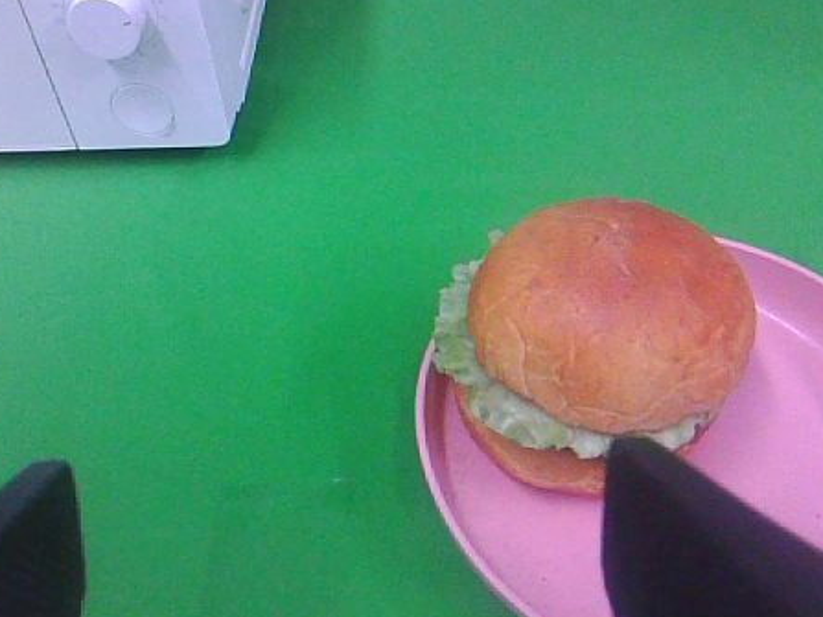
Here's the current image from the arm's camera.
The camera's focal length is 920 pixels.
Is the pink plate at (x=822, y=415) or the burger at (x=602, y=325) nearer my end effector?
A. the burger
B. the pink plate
A
